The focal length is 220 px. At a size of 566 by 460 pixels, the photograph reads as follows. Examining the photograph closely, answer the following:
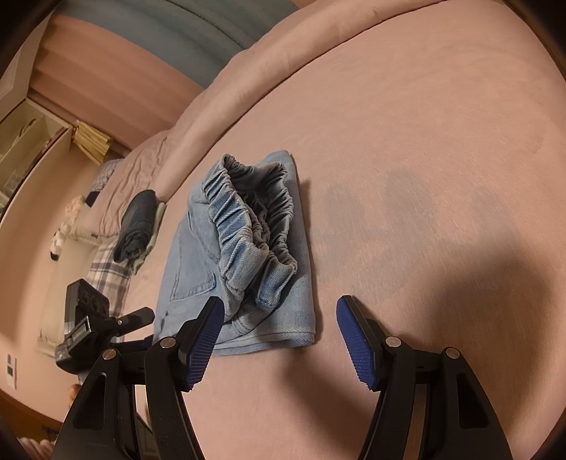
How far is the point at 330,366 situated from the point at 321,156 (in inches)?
6.63

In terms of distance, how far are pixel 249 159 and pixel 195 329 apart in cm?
26.9

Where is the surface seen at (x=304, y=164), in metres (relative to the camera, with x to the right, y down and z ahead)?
(0.021, -0.073, 0.201)

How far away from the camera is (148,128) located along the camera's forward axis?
3.489 feet

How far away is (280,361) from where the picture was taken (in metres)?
0.130

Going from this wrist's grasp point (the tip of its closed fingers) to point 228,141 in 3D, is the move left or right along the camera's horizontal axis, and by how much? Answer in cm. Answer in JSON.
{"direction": "left", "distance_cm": 11.6}

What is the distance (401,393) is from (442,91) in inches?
8.21

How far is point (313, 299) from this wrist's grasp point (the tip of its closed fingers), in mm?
20

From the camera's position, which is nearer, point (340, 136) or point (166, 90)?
point (340, 136)

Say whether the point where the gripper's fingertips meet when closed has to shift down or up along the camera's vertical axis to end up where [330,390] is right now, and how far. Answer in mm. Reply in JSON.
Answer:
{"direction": "down", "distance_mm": 46}

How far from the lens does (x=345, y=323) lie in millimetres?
96

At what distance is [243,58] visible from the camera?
0.664 meters

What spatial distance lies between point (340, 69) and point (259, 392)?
1.283 feet

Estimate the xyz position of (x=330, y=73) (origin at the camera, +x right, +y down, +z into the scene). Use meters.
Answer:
(0.073, -0.255, 0.258)

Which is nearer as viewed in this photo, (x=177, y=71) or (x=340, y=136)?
(x=340, y=136)

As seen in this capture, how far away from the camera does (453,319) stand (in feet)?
0.238

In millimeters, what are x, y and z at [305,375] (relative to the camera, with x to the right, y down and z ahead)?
(14, 81, 113)

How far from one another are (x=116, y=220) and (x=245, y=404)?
0.978 m

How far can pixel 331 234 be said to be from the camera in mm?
146

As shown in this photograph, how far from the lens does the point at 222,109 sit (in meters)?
0.420

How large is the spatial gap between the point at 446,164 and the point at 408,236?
2.20 inches

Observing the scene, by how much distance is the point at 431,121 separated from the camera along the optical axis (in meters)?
0.117

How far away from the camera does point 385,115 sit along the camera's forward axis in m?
0.152

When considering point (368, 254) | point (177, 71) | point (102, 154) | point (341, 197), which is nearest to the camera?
point (368, 254)

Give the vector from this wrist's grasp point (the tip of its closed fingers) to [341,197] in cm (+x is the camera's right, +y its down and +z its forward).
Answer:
(4.2, -6.7, 2.3)

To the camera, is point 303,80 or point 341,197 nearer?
point 341,197

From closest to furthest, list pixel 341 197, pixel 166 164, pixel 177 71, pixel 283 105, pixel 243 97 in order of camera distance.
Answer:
1. pixel 341 197
2. pixel 283 105
3. pixel 243 97
4. pixel 166 164
5. pixel 177 71
